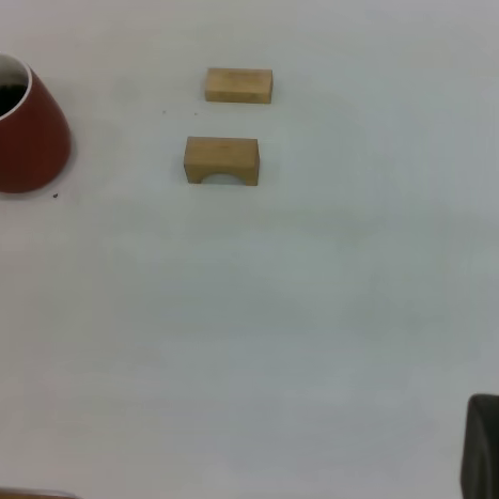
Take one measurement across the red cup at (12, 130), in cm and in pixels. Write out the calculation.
True span ~ 10.9 cm
Edges: (12, 58), (12, 191)
Apparent span = 191 - 58 = 133 px
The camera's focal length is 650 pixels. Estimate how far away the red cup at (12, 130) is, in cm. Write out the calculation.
Depth = focal length * true span / apparent span = 650 * 10.9 / 133 = 53.3 cm
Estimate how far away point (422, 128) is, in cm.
59.7
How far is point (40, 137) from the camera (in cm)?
53.3
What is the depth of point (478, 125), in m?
0.598
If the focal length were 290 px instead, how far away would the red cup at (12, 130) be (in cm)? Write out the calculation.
Depth = focal length * true span / apparent span = 290 * 10.9 / 133 = 23.8 cm
